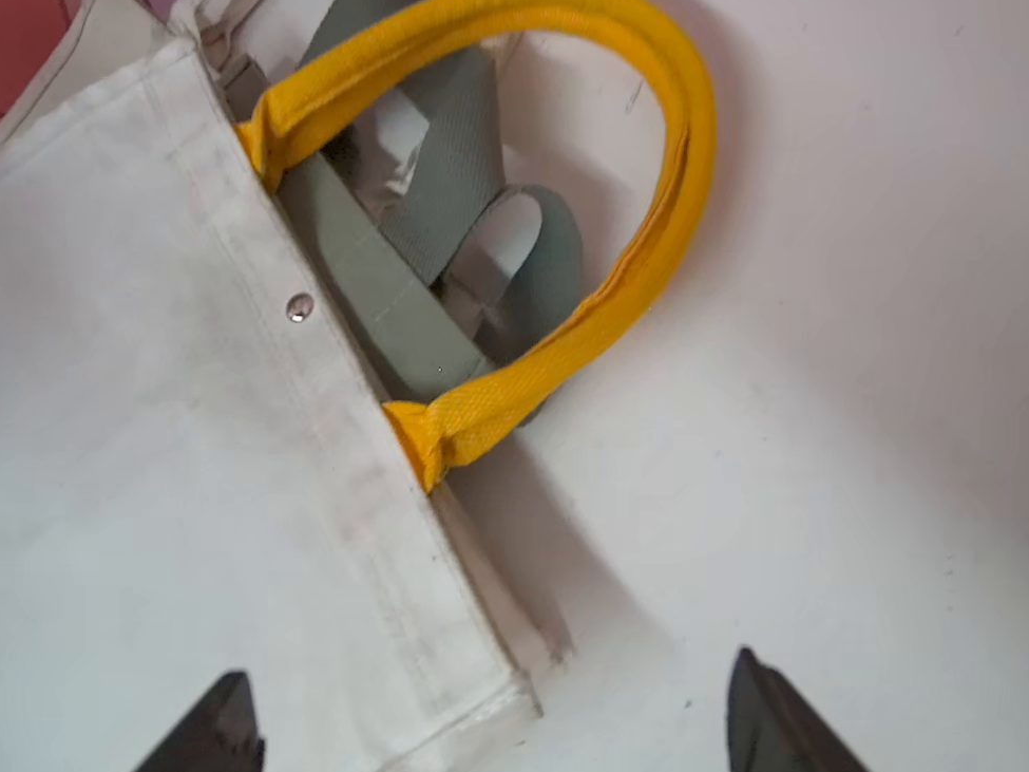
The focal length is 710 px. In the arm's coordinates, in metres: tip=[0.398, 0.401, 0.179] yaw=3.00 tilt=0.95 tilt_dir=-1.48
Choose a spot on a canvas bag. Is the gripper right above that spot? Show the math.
Canvas bag: pixel (112, 484)
Going straight down, the gripper lands at: (655, 689)
Offset right in the picture ≈ -0.196 m
Offset up in the picture ≈ 0.063 m
Picture right, in the arm's axes = (cos(yaw), sin(yaw)) = (cos(3.00), sin(3.00)) = (-0.990, 0.141)
Picture up, in the arm's axes = (-sin(yaw), cos(yaw)) = (-0.141, -0.990)
Move = offset right × picture right + offset up × picture up = -0.196 × (-0.990, 0.141) + 0.063 × (-0.141, -0.990) = (0.185, -0.090) m
Target = tip + move = (0.398, 0.401) + (0.185, -0.090) = (0.583, 0.311) m
Length of the move = √(0.185² + (-0.090)²) = 0.206 m
Lined up (within 0.02 m)? 0.206 ≥ 0.02, so no
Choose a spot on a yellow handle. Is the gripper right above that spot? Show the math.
Yellow handle: pixel (450, 427)
Going straight down, the gripper lands at: (655, 689)
Offset right in the picture ≈ -0.057 m
Offset up in the picture ≈ 0.074 m
Picture right, in the arm's axes = (cos(yaw), sin(yaw)) = (cos(3.00), sin(3.00)) = (-0.990, 0.141)
Picture up, in the arm's axes = (-sin(yaw), cos(yaw)) = (-0.141, -0.990)
Move = offset right × picture right + offset up × picture up = -0.057 × (-0.990, 0.141) + 0.074 × (-0.141, -0.990) = (0.046, -0.081) m
Target = tip + move = (0.398, 0.401) + (0.046, -0.081) = (0.444, 0.320) m
Length of the move = √(0.046² + (-0.081)²) = 0.093 m
Lined up (within 0.02 m)? 0.093 ≥ 0.02, so no
